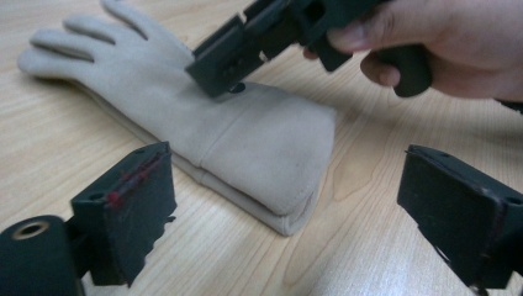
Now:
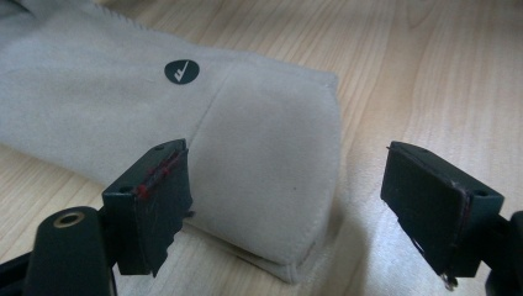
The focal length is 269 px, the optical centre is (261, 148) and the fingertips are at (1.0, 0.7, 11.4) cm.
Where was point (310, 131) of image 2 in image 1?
[313, 132]
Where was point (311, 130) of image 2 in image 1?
[314, 132]
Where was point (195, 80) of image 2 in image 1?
[241, 92]
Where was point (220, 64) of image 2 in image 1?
[260, 87]
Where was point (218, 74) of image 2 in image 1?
[258, 91]
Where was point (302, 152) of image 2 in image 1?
[305, 143]
